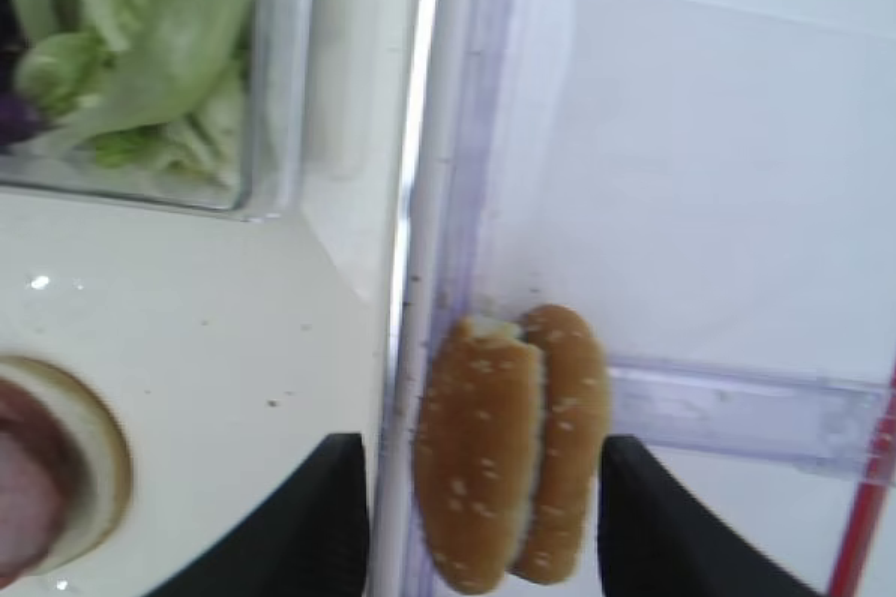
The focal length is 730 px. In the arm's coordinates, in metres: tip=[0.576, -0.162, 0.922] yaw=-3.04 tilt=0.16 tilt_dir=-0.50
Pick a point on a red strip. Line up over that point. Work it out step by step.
Red strip: at (848, 572)
Where the gripper would land: (535, 263)
Gap right in the image ≈ 0.126 m
Gap up in the image ≈ -0.122 m
Image right, in the arm's axes = (cos(yaw), sin(yaw)) = (cos(-3.04), sin(-3.04)) = (-0.995, -0.101)
Image up, in the arm's axes = (-sin(yaw), cos(yaw)) = (0.101, -0.995)
Move = gap right · image right + gap up · image up = 0.126 · (-0.995, -0.101) + (-0.122) · (0.101, -0.995) = (-0.138, 0.109) m
Goal = tip + move = (0.576, -0.162) + (-0.138, 0.109) = (0.438, -0.053) m
Distance to move = √((-0.138)² + 0.109²) = 0.176 m
Lined up before the move (within 0.02 m)? 0.176 ≥ 0.02, so no
